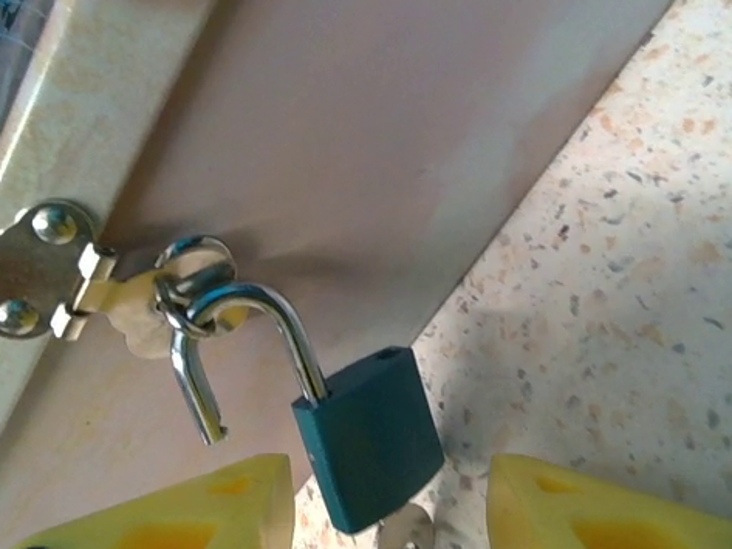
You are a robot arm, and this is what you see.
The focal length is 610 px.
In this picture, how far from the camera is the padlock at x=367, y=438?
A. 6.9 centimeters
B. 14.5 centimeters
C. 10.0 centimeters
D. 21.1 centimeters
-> C. 10.0 centimeters
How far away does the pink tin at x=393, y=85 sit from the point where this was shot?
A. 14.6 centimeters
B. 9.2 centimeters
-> B. 9.2 centimeters
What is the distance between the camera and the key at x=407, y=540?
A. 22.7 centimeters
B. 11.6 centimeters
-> B. 11.6 centimeters
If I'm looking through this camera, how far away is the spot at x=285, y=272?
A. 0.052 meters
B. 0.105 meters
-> B. 0.105 meters
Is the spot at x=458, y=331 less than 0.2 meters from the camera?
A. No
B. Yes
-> B. Yes
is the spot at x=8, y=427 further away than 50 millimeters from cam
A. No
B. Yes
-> B. Yes
